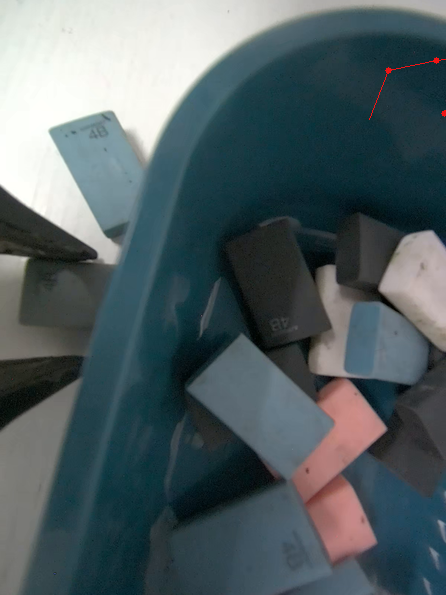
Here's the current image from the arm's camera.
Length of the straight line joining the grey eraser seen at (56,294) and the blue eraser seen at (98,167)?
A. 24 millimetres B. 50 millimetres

B

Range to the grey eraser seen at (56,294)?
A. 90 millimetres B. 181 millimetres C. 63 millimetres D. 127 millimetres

A

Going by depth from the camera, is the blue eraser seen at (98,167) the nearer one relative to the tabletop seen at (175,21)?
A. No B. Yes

B

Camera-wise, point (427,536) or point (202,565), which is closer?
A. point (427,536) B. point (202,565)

B

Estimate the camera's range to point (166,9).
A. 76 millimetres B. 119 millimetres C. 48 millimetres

B

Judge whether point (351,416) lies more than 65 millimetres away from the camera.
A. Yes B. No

A

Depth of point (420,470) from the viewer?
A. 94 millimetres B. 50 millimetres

A

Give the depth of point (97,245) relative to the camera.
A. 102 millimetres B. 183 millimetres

A

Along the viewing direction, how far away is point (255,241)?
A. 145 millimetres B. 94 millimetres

B

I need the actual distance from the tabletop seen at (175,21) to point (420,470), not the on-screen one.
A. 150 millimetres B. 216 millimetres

B

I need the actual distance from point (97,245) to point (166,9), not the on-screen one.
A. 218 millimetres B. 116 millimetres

B

